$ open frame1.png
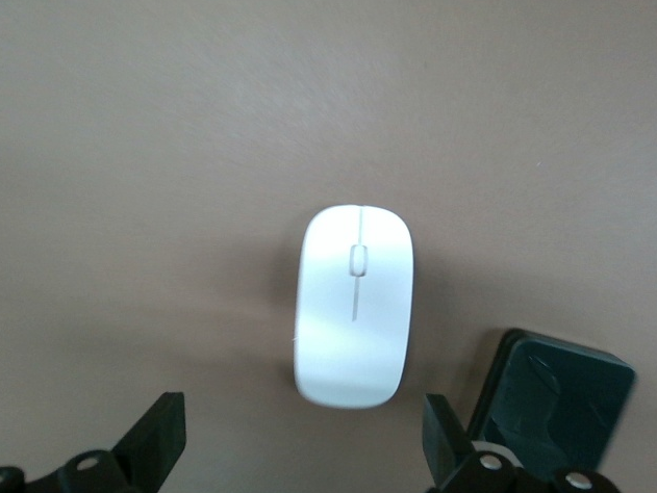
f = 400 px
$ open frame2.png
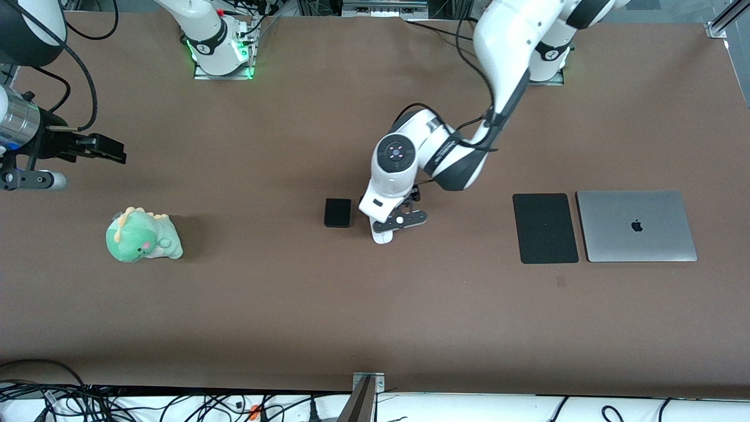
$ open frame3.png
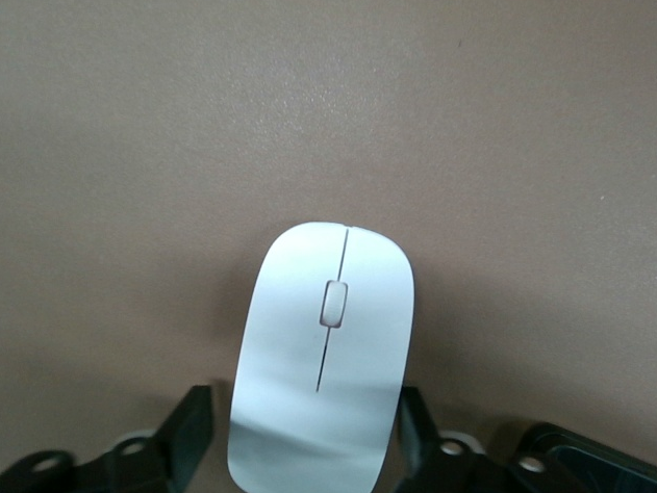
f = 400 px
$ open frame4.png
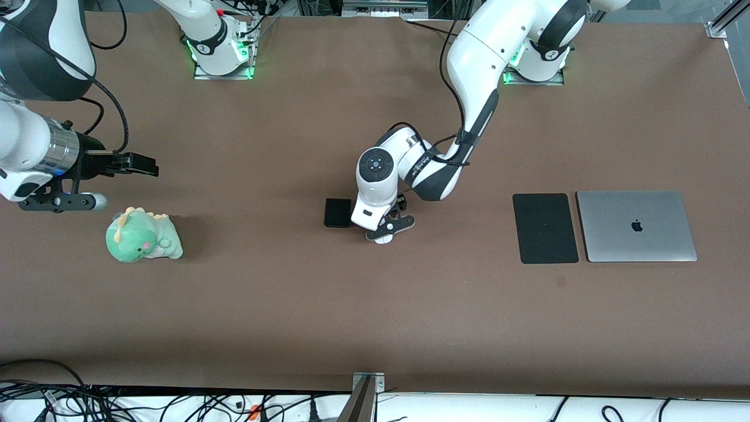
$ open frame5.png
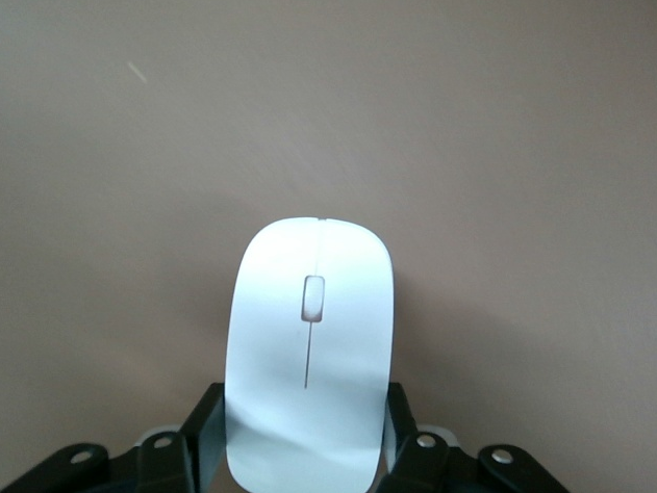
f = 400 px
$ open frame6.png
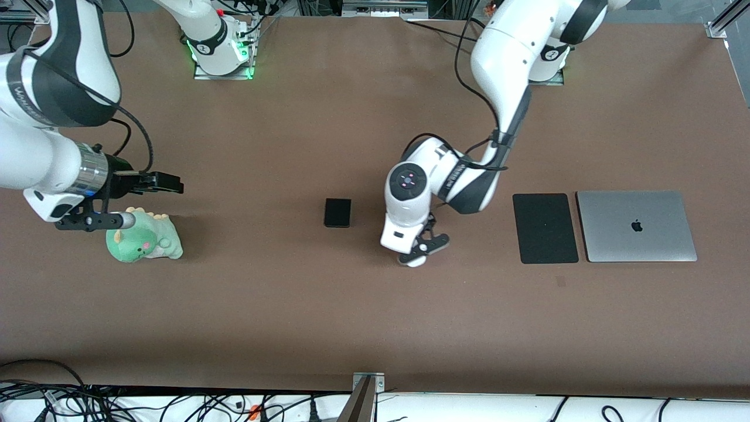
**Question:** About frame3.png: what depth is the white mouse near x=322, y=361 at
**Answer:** 5.7 inches.

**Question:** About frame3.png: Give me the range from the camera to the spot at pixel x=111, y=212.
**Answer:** 6.3 inches.

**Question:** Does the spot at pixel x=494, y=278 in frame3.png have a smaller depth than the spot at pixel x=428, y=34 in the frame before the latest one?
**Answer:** Yes.

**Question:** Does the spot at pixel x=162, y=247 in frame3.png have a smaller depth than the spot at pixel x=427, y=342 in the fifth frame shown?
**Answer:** Yes.

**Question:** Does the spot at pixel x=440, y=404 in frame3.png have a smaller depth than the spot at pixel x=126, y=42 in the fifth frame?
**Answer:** Yes.

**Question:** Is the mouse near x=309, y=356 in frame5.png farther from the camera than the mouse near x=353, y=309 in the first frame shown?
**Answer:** No.

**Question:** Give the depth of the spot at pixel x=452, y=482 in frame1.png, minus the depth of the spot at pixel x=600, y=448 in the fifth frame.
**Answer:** -4.9 inches.

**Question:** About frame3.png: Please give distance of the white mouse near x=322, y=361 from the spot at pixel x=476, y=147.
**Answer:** 3.9 inches.

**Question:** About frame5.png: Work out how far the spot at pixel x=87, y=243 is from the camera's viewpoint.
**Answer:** 9.0 inches.

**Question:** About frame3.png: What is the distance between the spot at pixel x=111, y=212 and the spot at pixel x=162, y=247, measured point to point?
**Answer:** 1.0 inches.

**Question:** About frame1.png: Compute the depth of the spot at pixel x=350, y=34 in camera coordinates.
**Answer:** 8.2 inches.

